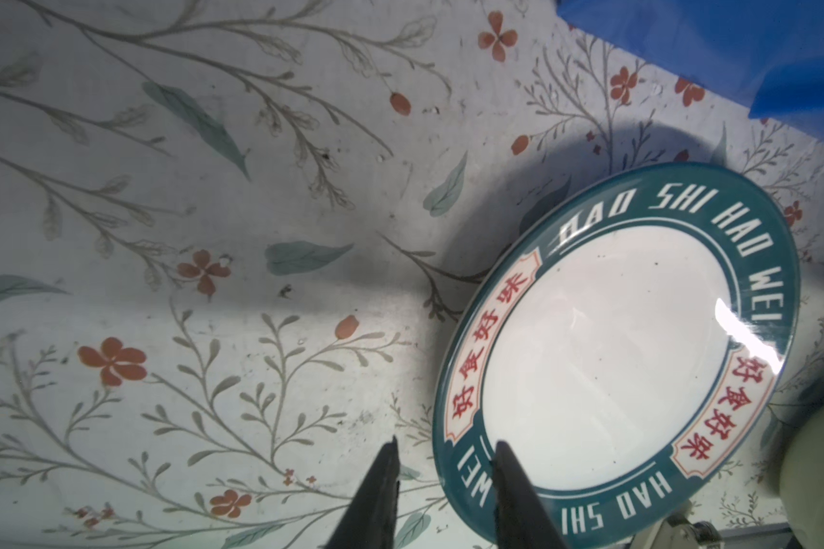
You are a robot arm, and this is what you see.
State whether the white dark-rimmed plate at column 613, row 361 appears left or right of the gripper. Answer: Right
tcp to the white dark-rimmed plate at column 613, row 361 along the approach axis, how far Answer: 7.4 centimeters
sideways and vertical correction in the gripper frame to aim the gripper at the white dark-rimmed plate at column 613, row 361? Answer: Right 9.3 centimeters, then down 2.8 centimeters
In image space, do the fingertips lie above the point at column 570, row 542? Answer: Yes
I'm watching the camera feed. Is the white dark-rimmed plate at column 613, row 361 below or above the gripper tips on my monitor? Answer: Above
